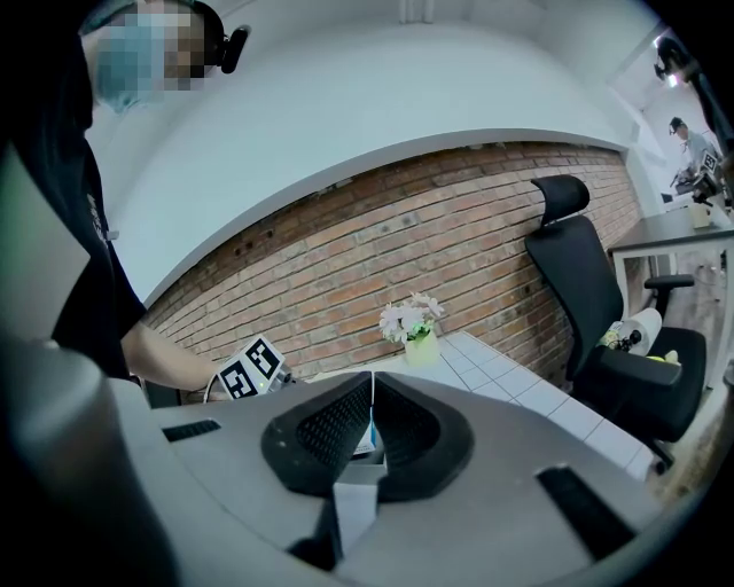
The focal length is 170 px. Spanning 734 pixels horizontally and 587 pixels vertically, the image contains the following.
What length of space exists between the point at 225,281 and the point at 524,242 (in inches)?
50.40

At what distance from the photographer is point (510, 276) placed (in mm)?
574

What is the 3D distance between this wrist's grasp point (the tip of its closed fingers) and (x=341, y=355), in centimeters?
58.7

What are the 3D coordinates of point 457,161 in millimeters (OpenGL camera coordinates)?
(368, 538, -582)

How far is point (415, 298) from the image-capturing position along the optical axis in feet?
1.780

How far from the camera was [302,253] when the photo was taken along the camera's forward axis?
65.5 centimetres

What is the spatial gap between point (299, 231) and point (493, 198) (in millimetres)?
806

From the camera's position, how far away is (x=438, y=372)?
0.402m

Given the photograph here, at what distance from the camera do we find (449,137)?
47.2cm

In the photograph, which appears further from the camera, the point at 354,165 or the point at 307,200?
the point at 307,200

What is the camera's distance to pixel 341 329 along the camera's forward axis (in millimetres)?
644

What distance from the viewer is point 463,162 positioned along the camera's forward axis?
1.900 feet

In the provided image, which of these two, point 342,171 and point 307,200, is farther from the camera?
point 307,200

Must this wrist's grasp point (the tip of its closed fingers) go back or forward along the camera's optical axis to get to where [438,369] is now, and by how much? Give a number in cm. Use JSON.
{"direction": "forward", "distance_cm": 30.7}

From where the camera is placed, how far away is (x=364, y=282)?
0.632m

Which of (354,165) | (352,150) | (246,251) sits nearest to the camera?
(352,150)

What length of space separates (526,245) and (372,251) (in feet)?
1.855

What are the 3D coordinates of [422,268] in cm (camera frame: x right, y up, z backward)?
(19.4, 7.4, -61.1)

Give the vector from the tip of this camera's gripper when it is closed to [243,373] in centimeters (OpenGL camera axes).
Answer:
(-15.9, -5.8, -8.1)

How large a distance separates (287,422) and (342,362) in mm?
653

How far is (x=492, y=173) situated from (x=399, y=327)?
75.5 cm

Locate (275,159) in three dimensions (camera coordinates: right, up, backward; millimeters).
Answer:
(-349, 485, -513)

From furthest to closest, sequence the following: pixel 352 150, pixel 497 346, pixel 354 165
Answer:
pixel 497 346 > pixel 354 165 > pixel 352 150

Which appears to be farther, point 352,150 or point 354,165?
point 354,165

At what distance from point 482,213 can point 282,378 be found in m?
0.806

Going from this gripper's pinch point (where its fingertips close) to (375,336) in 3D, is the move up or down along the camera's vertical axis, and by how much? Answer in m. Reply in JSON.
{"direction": "down", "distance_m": 0.123}

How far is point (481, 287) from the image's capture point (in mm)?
590
